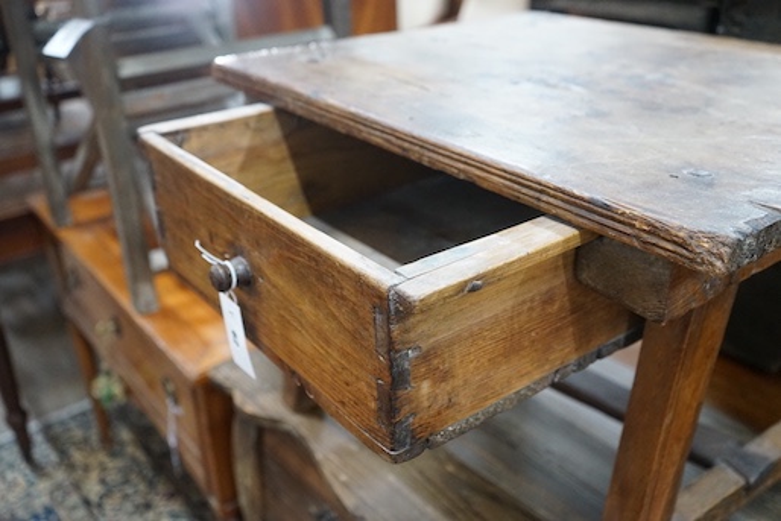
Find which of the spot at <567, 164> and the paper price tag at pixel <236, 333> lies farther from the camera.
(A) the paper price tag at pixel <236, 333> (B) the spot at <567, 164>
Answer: A
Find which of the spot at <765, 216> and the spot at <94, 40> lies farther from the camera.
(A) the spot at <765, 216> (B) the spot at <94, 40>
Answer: B
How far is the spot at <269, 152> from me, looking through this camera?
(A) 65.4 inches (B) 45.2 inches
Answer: B
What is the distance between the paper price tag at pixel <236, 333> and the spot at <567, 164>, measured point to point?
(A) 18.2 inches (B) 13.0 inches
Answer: B
